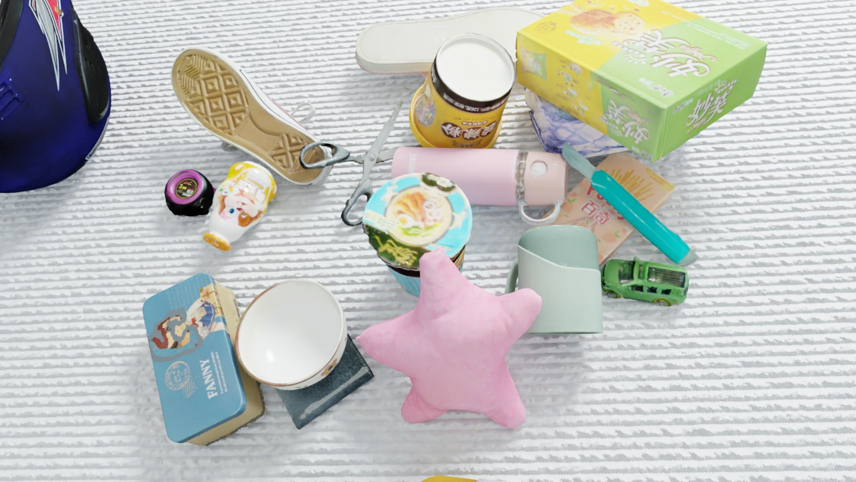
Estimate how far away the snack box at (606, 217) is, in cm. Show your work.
Edges: (672, 184), (597, 259)
Real span ≈ 12.2 cm
Span in the image = √((672 - 597)² + (259 - 184)²) = 106 px
Focal length ≈ 610 px
Depth = focal length × real span / span in the image = 610 × 12.2 / 106 = 70.2 cm
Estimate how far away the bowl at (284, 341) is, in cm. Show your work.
Edges: (236, 334), (347, 334)
Real span ≈ 11.5 cm
Span in the image = 347 - 236 = 111 px
Depth = focal length × real span / span in the image = 610 × 11.5 / 111 = 63.2 cm
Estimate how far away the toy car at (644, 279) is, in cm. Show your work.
Edges: (601, 274), (688, 288)
Real span ≈ 9.5 cm
Span in the image = √((688 - 601)² + (288 - 274)²) = 88 px
Depth = focal length × real span / span in the image = 610 × 9.5 / 88 = 65.9 cm
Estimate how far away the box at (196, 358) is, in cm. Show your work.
Edges: (178, 283), (221, 439)
Real span ≈ 17.2 cm
Span in the image = √((221 - 178)² + (439 - 283)²) = 162 px
Depth = focal length × real span / span in the image = 610 × 17.2 / 162 = 64.8 cm
